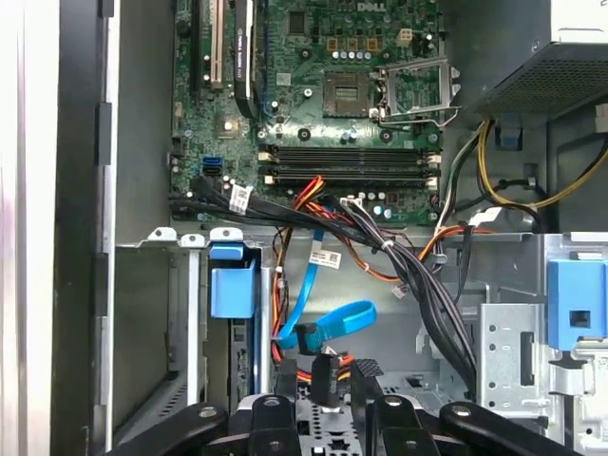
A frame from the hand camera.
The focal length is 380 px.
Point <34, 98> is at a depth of 35.9 cm.
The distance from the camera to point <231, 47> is 34.1 cm.
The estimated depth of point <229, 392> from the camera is 20.3 cm.
